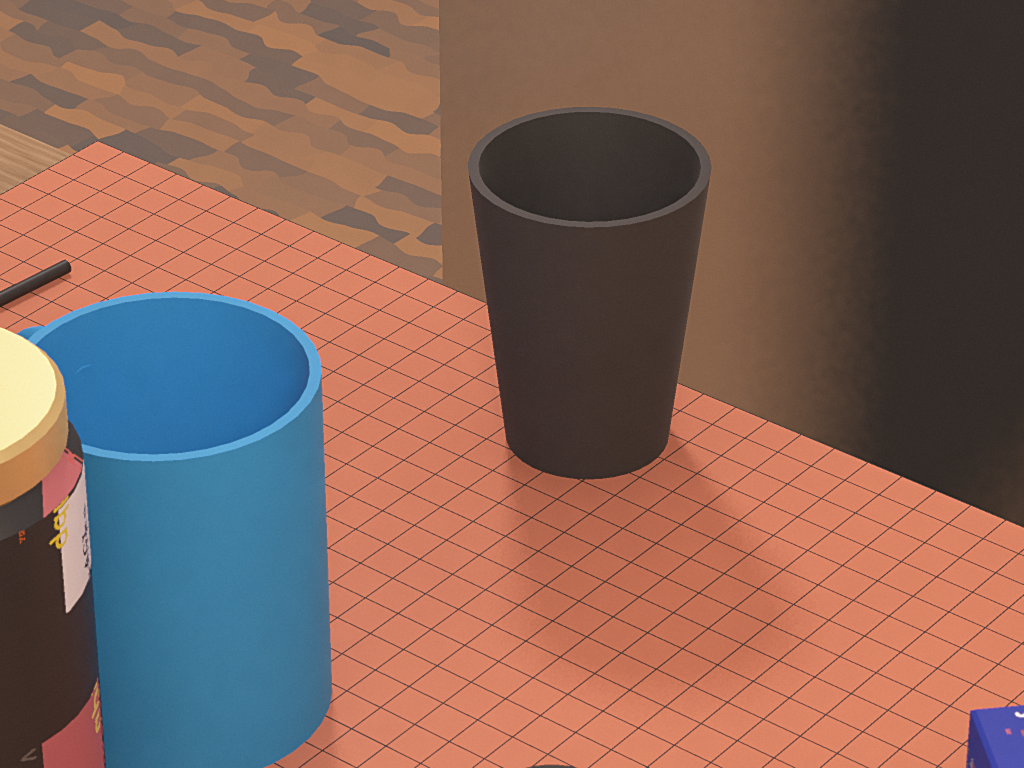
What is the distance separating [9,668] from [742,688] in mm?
225

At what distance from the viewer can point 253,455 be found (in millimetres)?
994

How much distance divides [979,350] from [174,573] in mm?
642

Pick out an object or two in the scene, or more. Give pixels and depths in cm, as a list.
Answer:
- cup (588, 281): 111.2 cm

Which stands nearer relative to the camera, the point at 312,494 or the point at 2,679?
the point at 2,679

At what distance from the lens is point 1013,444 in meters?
1.593

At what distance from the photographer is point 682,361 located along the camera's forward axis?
66.69 inches

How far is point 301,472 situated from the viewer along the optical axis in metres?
1.012

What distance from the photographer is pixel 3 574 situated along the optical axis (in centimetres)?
92.4

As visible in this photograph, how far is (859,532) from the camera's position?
1135mm

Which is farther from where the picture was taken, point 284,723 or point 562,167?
point 562,167

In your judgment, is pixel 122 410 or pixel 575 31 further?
pixel 575 31

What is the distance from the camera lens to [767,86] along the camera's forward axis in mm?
1595

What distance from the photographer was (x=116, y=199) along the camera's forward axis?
1294mm

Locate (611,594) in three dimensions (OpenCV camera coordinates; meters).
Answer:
(0.028, 0.058, 1.110)

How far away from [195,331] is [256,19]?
1.989 metres

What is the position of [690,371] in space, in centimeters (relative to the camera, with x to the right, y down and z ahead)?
(7.5, -0.5, 169.3)

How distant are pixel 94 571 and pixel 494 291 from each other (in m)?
0.178
